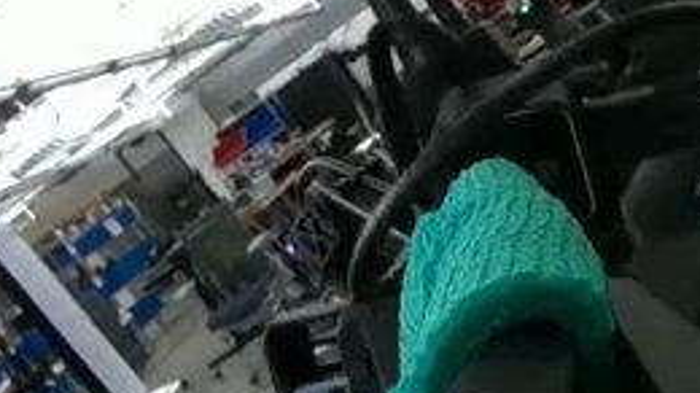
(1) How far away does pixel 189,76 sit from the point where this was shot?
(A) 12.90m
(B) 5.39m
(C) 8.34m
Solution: B
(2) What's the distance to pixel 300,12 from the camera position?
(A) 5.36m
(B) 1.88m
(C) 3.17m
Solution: A
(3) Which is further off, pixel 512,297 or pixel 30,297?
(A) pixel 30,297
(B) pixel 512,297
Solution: A
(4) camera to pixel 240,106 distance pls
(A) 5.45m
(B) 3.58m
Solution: A
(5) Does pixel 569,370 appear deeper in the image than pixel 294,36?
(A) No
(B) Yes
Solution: A
